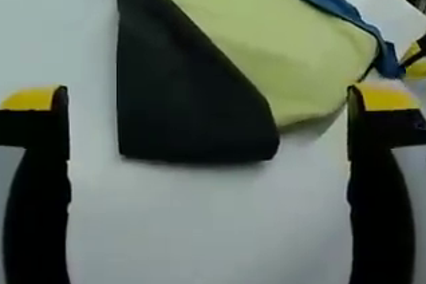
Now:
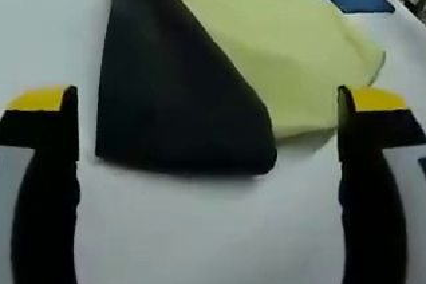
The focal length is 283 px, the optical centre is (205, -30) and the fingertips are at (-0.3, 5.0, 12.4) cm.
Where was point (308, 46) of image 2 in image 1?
[305, 44]
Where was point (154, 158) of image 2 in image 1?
[168, 153]
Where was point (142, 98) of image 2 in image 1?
[154, 100]
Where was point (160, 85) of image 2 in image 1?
[168, 87]
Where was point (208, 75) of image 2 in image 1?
[211, 75]
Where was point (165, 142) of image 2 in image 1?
[177, 137]
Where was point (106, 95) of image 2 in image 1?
[122, 101]
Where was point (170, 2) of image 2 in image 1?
[171, 11]
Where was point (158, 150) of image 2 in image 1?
[171, 144]
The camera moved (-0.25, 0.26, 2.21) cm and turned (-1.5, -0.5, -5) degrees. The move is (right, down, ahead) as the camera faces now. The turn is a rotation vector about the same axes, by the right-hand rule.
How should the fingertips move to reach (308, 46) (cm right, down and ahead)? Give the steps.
Same point in image 1: (305, 44)
Lens distortion: too large to triangulate
Estimated depth ≈ 28.2 cm
Right of the camera ≈ 11.1 cm
Down from the camera ≈ 8.2 cm
From the fingertips = (right, down, depth) − fingertips = (11.1, 8.2, 28.2) − (-0.3, 5.0, 12.4) = (11.4, 3.2, 15.8) cm
Between the fingers? no
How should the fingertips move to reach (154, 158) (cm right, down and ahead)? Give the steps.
Same point in image 1: (168, 153)
Lens distortion: too large to triangulate
Estimated depth ≈ 13.0 cm
Right of the camera ≈ -2.8 cm
Down from the camera ≈ 10.5 cm
From the fingertips = (right, down, depth) − fingertips = (-2.8, 10.5, 13.0) − (-0.3, 5.0, 12.4) = (-2.5, 5.5, 0.6) cm
Between the fingers? no
